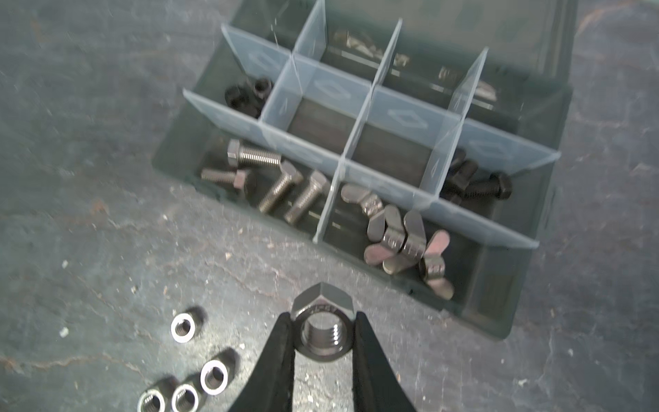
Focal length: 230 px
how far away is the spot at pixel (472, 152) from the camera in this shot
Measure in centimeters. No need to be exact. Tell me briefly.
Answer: 21 cm from the camera.
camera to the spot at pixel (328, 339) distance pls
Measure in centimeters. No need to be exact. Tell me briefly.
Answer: Somewhere near 8 cm.
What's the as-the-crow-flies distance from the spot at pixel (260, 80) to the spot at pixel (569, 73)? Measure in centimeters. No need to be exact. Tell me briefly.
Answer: Best guess: 32 cm.
